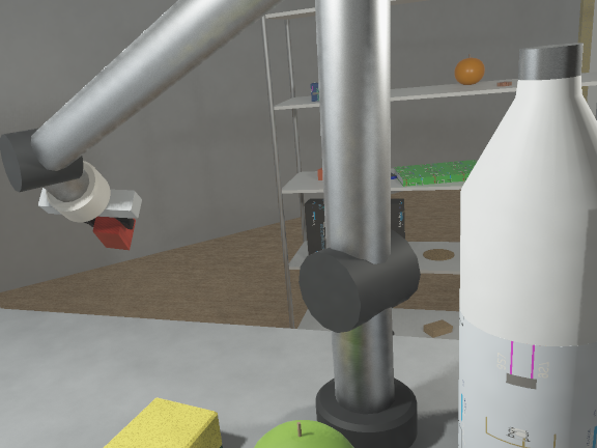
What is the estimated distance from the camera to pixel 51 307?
2695 mm

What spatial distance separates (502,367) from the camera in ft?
1.108

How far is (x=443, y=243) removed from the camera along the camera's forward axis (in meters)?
1.772

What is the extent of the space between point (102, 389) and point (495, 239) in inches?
17.59

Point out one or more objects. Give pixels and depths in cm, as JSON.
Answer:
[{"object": "bottle", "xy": [541, 291], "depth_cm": 31.3}]

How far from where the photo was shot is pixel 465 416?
1.234 ft

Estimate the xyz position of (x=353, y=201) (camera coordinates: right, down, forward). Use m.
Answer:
(0.039, -0.016, 0.408)

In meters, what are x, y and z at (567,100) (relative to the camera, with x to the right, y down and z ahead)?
(0.139, -0.064, 0.308)

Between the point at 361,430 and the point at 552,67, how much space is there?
29.5 centimetres

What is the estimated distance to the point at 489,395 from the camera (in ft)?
1.147

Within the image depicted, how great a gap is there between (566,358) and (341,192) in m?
0.174

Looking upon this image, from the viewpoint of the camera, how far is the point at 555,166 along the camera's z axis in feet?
0.992

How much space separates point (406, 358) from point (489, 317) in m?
0.285

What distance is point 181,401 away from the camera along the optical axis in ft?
1.813

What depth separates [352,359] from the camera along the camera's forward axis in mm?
451
